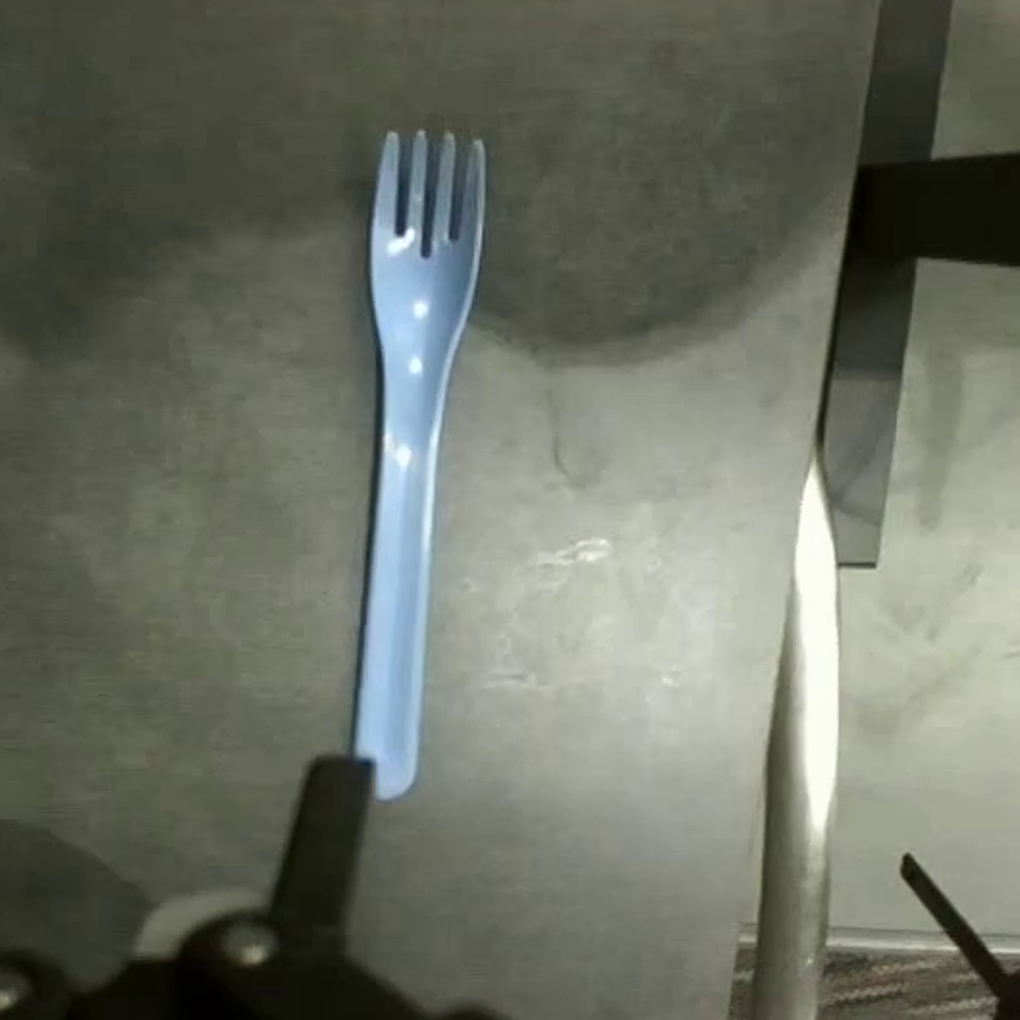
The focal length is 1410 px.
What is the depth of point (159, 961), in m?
0.12
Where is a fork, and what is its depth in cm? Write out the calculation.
Pixel: (427, 245)
Edge pixels: (384, 799), (431, 157)
Apparent size = sqrt((431 - 384)^2 + (799 - 157)^2) = 644 px
Physical size ≈ 17.0 cm
Depth = focal length * physical size / apparent size = 1410 * 17.0 / 644 = 37.2 cm
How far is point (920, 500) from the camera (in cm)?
134.5
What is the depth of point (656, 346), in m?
0.37
